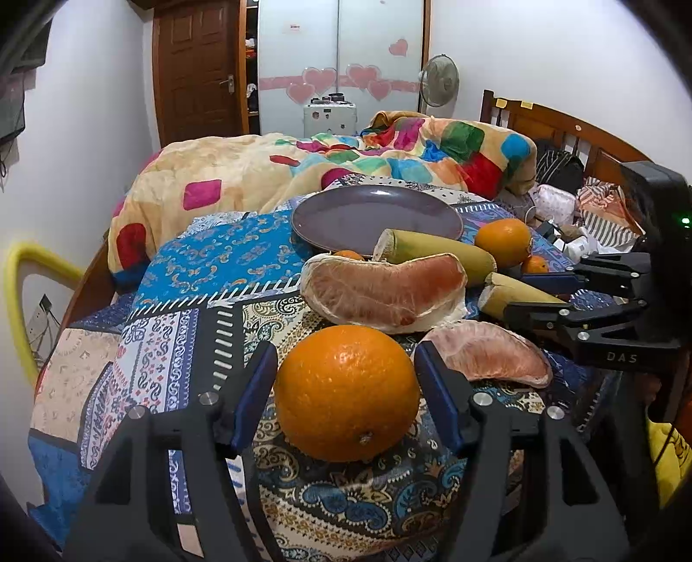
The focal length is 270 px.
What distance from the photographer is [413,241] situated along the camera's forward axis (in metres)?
0.182

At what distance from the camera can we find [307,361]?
9.8 cm

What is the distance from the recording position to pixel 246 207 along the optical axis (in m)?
0.489

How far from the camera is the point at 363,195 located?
1.173ft

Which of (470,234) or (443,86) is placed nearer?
(470,234)

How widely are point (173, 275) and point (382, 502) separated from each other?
0.272 metres

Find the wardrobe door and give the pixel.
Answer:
(295, 27)

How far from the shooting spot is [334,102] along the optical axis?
1534 mm

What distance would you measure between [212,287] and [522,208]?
2.868 ft

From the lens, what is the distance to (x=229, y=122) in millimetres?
2017

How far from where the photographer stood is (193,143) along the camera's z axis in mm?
624

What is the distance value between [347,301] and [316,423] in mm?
96

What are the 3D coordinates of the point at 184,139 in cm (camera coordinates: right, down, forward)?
(-156.8, -134.9, 196.0)

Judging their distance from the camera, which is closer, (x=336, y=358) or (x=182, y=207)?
(x=336, y=358)

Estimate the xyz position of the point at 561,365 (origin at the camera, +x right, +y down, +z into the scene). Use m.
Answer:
(0.160, 0.065, 0.143)

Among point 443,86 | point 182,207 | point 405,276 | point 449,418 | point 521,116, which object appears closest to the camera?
point 449,418

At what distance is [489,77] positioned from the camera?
3.921 feet

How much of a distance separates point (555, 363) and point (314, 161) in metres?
0.561
